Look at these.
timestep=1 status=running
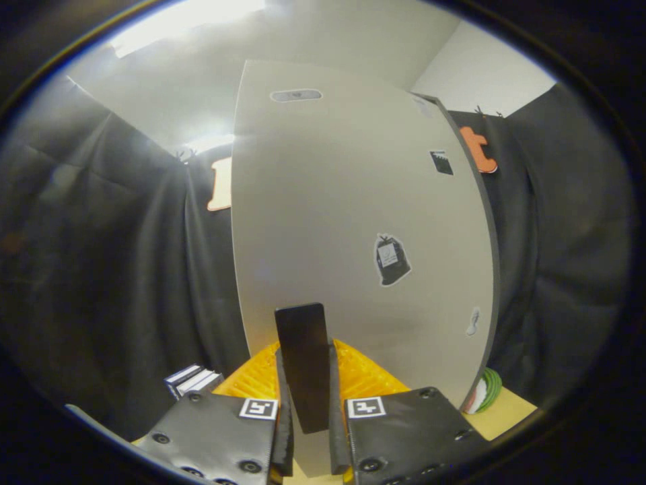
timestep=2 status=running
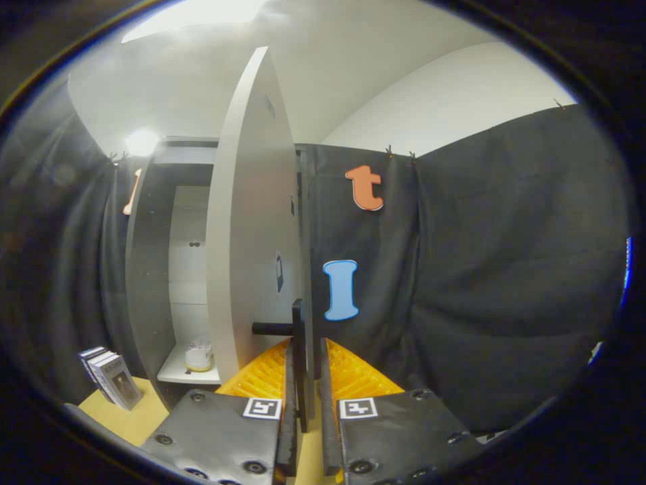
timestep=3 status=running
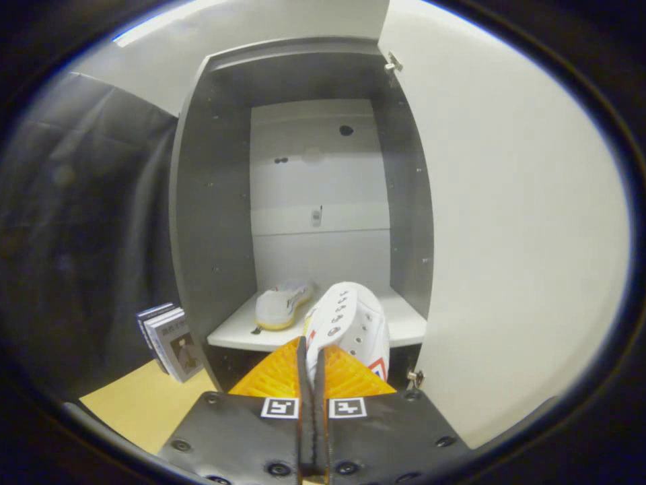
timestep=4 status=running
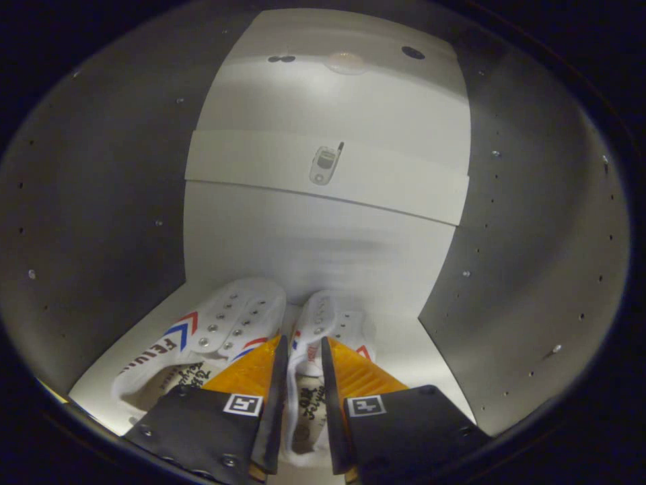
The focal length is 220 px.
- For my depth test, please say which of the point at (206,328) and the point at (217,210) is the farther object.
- That would be the point at (217,210).
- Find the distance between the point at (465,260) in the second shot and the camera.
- Roughly 0.784 m from the viewpoint.
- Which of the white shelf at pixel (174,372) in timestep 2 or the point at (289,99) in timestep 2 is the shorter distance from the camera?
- The nearer one is the white shelf at pixel (174,372) in timestep 2.
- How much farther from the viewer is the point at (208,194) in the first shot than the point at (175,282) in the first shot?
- Depth difference is 0.145 m.
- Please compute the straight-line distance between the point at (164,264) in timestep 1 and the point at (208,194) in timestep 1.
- Looks like 0.395 m.
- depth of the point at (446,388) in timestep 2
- Somewhere near 0.652 m.
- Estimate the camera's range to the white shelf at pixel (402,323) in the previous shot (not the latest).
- Approximately 0.296 m.
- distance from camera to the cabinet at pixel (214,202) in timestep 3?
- Roughly 0.329 m.
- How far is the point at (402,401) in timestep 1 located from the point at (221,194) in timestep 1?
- Around 0.958 m, point to point.
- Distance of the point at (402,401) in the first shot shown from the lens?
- Around 0.061 m.
